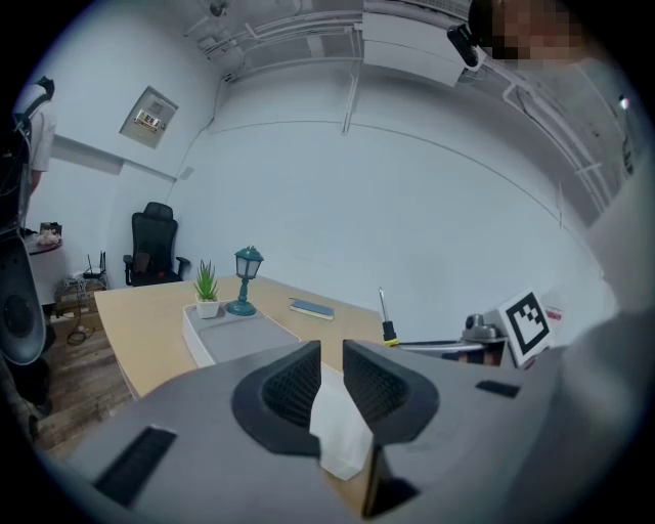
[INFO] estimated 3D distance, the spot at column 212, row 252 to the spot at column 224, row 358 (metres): 1.387
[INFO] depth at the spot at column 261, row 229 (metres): 1.144
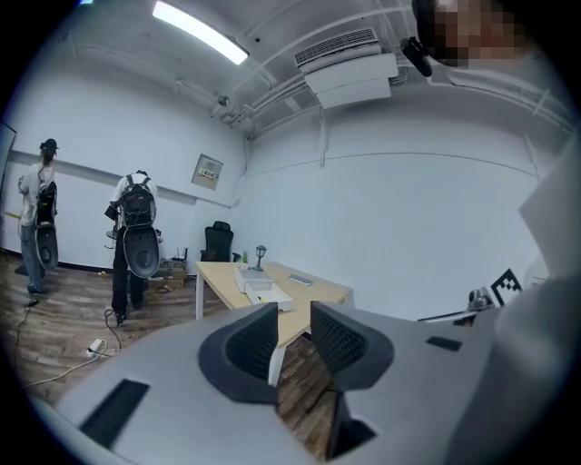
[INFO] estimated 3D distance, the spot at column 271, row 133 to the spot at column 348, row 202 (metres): 2.173
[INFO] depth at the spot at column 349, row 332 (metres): 0.061
